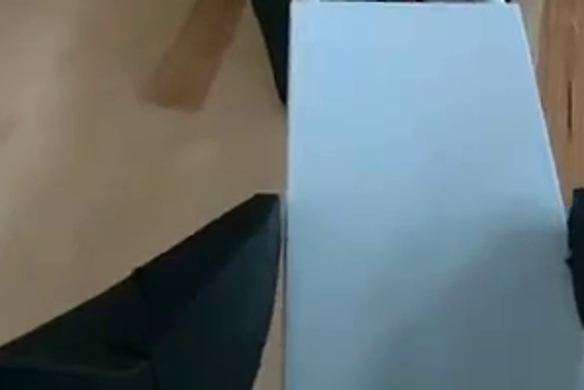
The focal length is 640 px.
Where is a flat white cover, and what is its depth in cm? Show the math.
Pixel: (416, 198)
Edges: (287, 237), (565, 237)
Apparent span = 565 - 287 = 278 px
Physical span: about 4.5 cm
Distance from the camera = focal length * physical span / apparent span = 640 * 4.5 / 278 = 10.4 cm
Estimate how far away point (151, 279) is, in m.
0.072
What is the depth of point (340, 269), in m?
0.098
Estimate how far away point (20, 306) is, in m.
0.144
